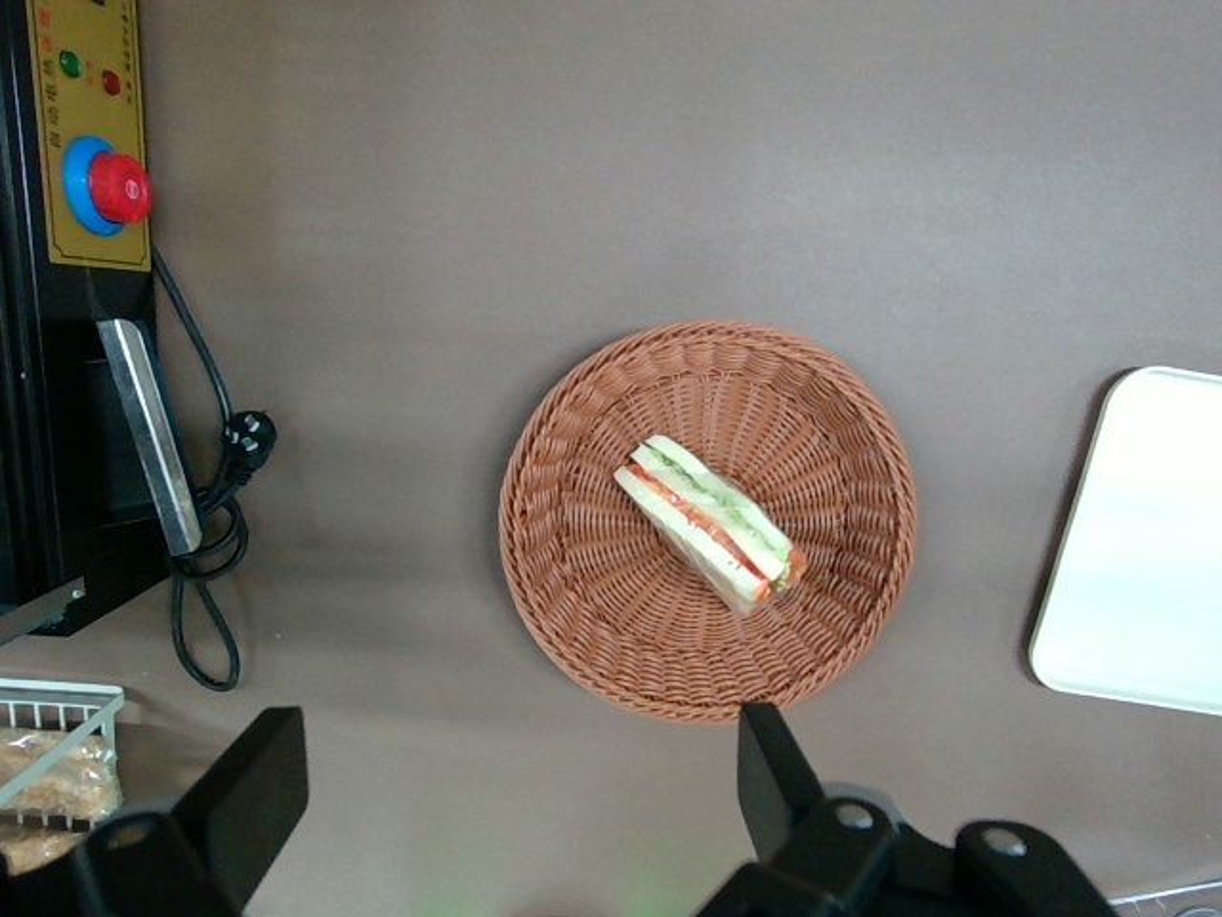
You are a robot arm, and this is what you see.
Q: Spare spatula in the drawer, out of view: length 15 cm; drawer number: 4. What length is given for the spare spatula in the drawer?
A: 15 cm
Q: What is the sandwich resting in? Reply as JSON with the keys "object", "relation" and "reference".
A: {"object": "sandwich", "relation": "in", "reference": "round brown wicker basket"}
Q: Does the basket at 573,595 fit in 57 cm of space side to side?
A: yes
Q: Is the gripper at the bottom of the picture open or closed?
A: It is open.
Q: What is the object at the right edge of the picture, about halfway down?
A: It is a white rectangular tray with rounded corners.
